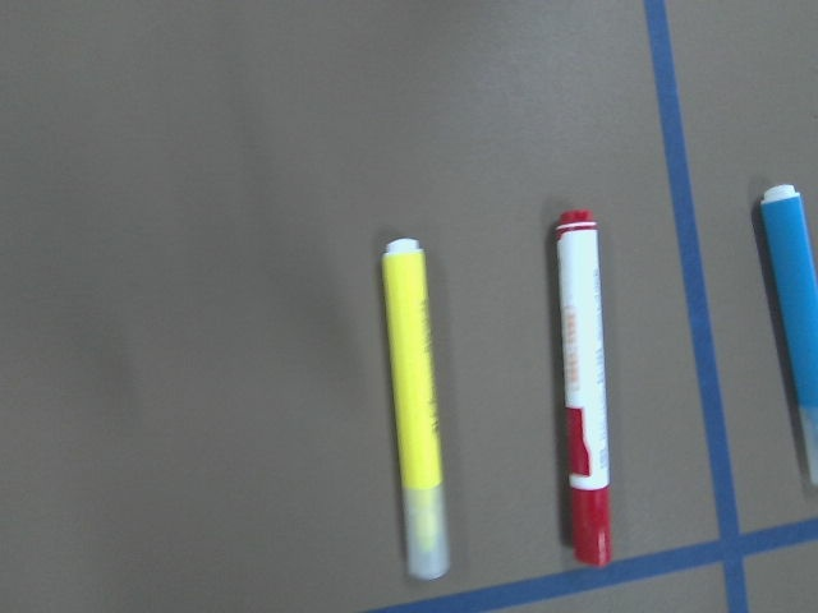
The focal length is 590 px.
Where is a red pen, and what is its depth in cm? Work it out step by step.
Pixel: (582, 397)
Edges: (576, 211), (594, 566)
Apparent size = √((594 - 576)² + (566 - 211)²) = 355 px
True size ≈ 14.2 cm
Distance = focal length · true size / apparent size = 590 · 14.2 / 355 = 23.6 cm
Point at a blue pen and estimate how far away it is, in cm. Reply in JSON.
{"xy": [793, 321], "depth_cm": 24.7}
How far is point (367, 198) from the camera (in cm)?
23.4
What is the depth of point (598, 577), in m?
0.24
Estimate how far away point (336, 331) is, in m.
0.23
